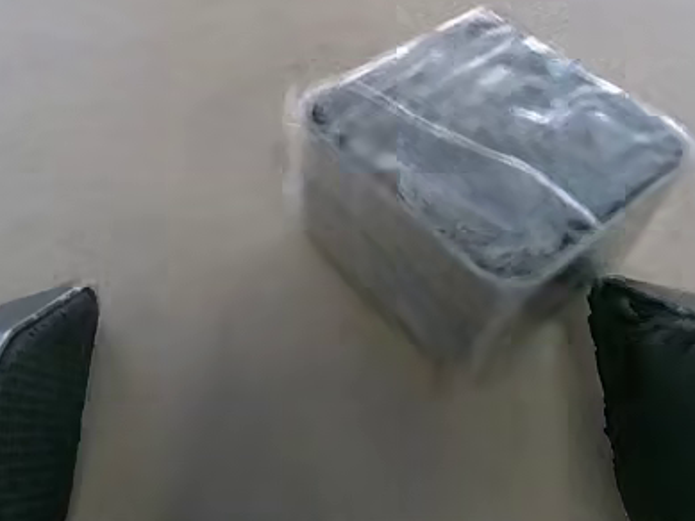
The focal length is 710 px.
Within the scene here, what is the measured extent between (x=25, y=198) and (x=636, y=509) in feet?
0.33

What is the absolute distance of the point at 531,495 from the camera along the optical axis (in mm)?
95

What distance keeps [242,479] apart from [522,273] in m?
0.04

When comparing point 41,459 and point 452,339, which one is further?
point 452,339

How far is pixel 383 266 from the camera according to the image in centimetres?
10.2

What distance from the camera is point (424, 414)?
0.331ft

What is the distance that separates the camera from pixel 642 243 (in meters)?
0.12

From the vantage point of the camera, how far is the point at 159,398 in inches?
3.84

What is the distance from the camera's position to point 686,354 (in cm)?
7.9

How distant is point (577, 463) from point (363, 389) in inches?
1.19

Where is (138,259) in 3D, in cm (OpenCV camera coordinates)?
(-3.4, 0.0, 11.1)

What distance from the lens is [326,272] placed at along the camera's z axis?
0.11 meters

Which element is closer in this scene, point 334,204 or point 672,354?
point 672,354

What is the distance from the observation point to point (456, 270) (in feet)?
0.30

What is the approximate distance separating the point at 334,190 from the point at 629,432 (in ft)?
0.16

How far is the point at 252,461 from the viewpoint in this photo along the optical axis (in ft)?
0.31

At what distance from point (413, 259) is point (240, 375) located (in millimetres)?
30

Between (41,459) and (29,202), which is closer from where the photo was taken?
(41,459)

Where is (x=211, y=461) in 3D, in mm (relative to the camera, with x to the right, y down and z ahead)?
(-18, 27, 93)

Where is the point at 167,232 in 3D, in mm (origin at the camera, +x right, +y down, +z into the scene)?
(-30, -5, 115)

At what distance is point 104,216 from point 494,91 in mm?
66
